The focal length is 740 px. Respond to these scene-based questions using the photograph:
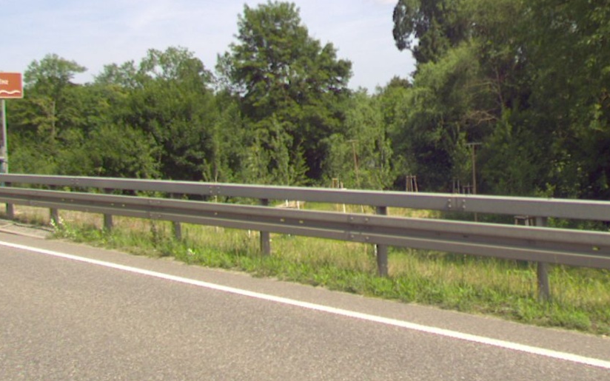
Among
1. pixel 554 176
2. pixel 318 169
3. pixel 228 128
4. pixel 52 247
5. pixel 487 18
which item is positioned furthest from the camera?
pixel 318 169

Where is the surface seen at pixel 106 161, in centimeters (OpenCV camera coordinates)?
(-1240, -187, 4788)

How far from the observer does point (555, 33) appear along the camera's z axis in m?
27.9

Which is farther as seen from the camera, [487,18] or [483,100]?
[483,100]

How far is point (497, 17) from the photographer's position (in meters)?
47.1

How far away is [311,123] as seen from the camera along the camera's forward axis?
62.7m

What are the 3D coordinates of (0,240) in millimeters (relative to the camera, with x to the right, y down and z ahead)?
(-4915, 766, 12528)

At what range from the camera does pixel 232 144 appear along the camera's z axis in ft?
186

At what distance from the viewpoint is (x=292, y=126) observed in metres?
63.4

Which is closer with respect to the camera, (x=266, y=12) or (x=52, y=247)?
(x=52, y=247)

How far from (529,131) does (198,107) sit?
2595 cm

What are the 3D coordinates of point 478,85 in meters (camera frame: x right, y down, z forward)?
(13.12, -7.72, 54.49)

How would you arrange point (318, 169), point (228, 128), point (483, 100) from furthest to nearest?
point (318, 169) > point (228, 128) > point (483, 100)

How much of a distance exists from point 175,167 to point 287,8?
66.3 ft

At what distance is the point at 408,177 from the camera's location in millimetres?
58086

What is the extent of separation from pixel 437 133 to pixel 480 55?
8.09 metres

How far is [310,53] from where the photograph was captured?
65.1 meters

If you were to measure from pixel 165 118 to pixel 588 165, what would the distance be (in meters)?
28.0

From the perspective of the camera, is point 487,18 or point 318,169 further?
point 318,169

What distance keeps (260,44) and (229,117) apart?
673 cm

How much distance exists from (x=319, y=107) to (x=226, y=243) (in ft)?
170

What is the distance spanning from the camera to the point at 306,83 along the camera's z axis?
207 ft

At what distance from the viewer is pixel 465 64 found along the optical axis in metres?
56.7
